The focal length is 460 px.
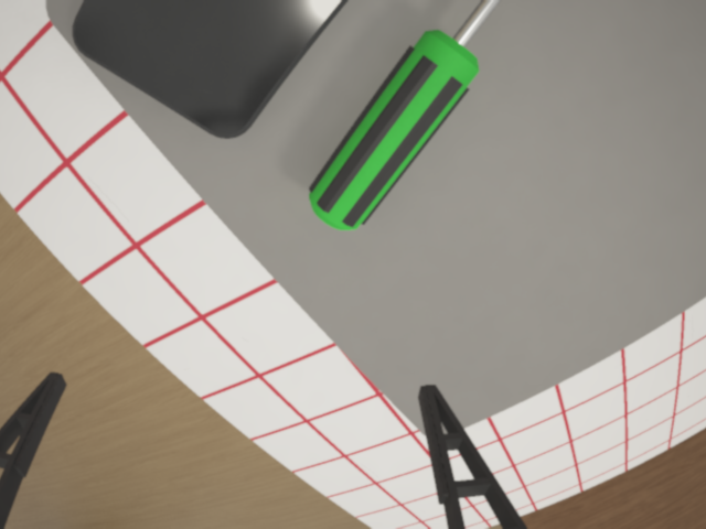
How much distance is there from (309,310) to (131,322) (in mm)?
91

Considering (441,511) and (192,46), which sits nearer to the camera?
(192,46)

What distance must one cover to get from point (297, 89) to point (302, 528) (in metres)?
2.18

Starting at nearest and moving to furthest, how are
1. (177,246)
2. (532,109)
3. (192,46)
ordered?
(192,46), (532,109), (177,246)

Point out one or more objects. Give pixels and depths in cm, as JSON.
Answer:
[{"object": "screwdriver", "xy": [397, 123], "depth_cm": 14.2}]

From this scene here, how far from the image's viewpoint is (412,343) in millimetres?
230

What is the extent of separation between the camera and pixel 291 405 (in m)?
0.25

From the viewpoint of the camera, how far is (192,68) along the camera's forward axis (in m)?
0.14

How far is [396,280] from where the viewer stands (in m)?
0.21

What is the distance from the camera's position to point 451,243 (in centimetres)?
19.7

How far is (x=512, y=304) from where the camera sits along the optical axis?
8.66 inches

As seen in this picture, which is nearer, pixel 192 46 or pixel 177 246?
pixel 192 46

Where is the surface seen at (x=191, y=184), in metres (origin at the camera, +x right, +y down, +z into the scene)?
(-0.064, -0.032, 0.172)

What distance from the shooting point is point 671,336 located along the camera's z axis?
25.1 cm

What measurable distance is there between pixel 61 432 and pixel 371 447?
1.66m

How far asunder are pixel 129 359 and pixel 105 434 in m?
0.47

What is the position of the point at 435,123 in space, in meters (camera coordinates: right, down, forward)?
(0.027, -0.046, 0.146)

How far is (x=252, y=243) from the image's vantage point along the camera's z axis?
0.622 ft
